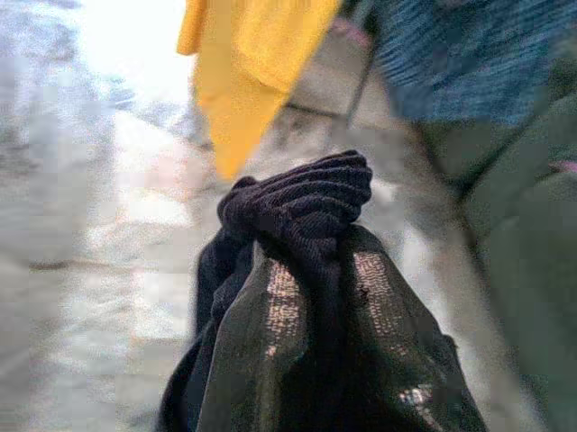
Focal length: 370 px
1. I need to know: is the knit cloth at (301, 202) over 3 cm from the camera? Return a boolean.
true
2. Pick the nearer of the surface at (274, 40) and the surface at (551, 186).
The surface at (274, 40) is nearer.
3. Quick one: depth of the surface at (544, 130)?
91.9 cm or so.
4. Who's closer to the camera, the surface at (105, 405) or the surface at (324, 194)?
Going with the surface at (324, 194).
5. For this image, is the surface at (343, 395) less than 3 cm away from the camera? Return a boolean.
false
6. how far is it the knit cloth at (301, 202) to the surface at (324, 194)
Roughly 0.8 cm.
